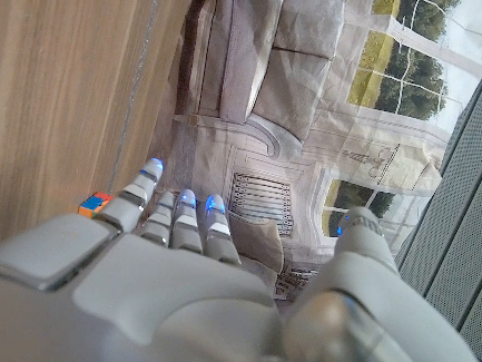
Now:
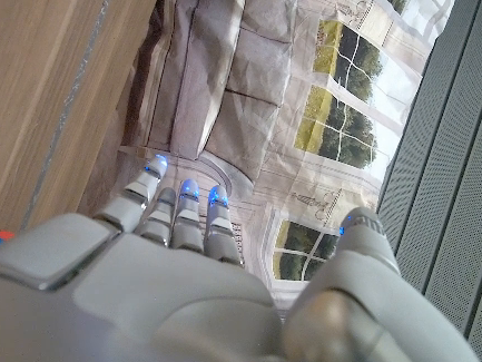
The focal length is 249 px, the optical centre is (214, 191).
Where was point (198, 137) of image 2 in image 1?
[246, 100]
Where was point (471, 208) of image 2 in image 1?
out of view
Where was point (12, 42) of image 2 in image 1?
[101, 39]
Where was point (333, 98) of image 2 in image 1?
[395, 43]
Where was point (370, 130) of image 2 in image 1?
[439, 76]
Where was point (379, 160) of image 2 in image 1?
[448, 109]
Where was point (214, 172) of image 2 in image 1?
[262, 134]
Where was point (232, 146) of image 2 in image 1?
[280, 107]
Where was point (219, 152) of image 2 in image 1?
[267, 113]
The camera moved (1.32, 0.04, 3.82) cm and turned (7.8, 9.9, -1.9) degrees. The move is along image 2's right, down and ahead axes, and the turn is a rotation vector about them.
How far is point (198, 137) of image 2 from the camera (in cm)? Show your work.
Same point in image 1: (246, 100)
Lens distortion: small, but non-square pixels can throw off triangulation
Estimated depth ≈ 60.6 cm
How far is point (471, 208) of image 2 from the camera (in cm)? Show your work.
Same point in image 1: out of view, so can't triangulate
Estimated depth ≈ 108.2 cm
